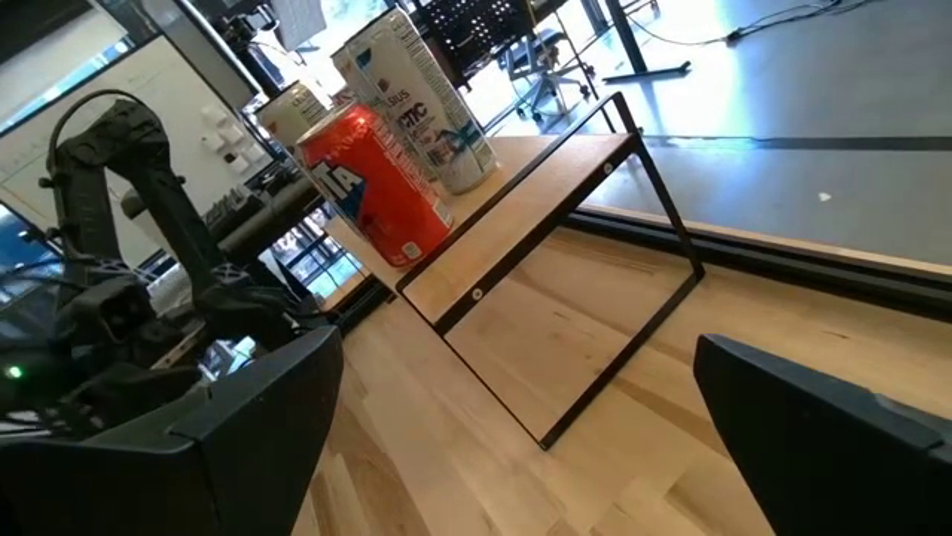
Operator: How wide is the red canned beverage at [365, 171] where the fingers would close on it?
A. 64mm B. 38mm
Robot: A
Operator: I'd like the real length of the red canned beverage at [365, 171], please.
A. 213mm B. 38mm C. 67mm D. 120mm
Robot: D
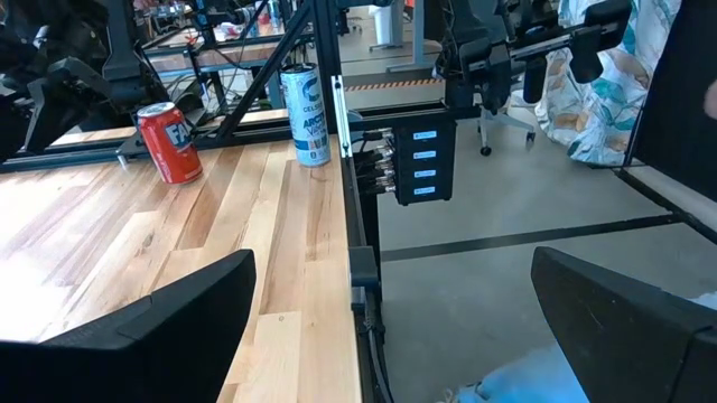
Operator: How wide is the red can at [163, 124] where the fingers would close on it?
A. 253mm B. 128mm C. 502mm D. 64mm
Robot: D
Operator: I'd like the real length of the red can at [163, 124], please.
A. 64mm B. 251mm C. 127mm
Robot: C
